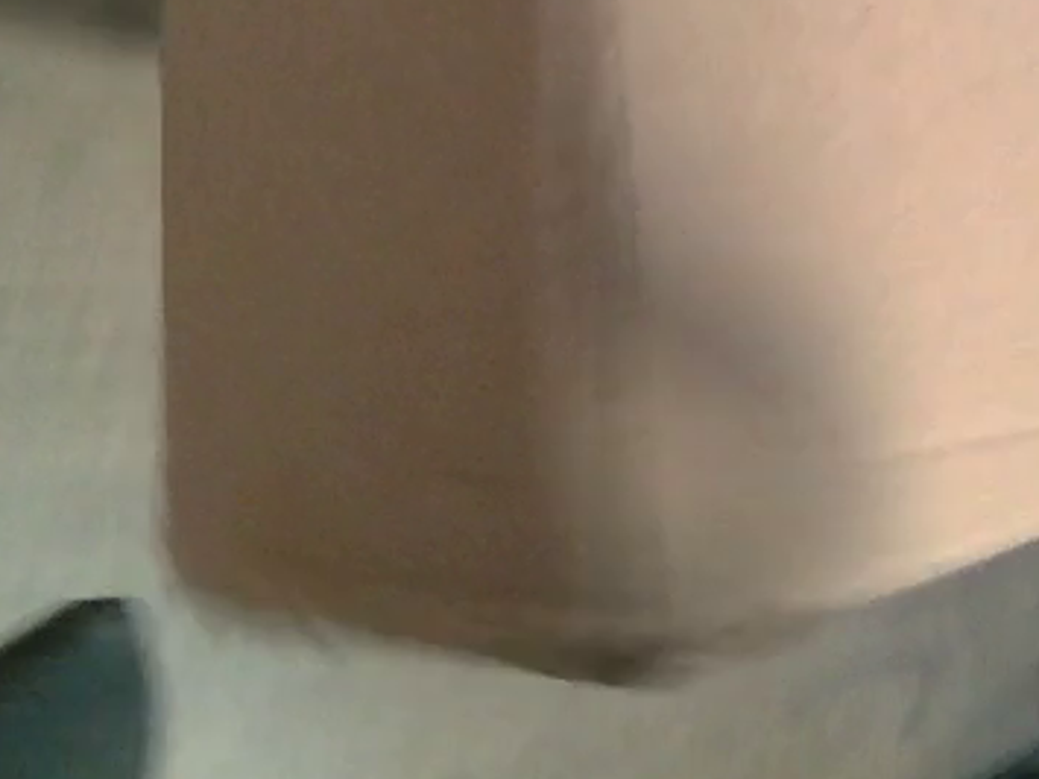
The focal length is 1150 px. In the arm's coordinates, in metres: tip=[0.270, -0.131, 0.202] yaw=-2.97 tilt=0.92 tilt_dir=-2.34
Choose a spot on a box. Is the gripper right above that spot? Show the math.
Box: pixel (747, 133)
Spot straight below the gripper: (585, 656)
Error right in the image ≈ 0.023 m
Error up in the image ≈ 0.047 m
Image right, in the arm's axes = (cos(yaw), sin(yaw)) = (cos(-2.97), sin(-2.97)) = (-0.985, -0.171)
Image up, in the arm's axes = (-sin(yaw), cos(yaw)) = (0.171, -0.985)
Move = error right * image right + error up * image up = 0.023 * (-0.985, -0.171) + 0.047 * (0.171, -0.985) = (-0.015, -0.050) m
Target = tip + move = (0.270, -0.131) + (-0.015, -0.050) = (0.255, -0.181) m
Length of the move = sqrt((-0.015)^2 + (-0.050)^2) = 0.052 m
Lined up (within 0.02 m)? 0.052 >= 0.02, so no
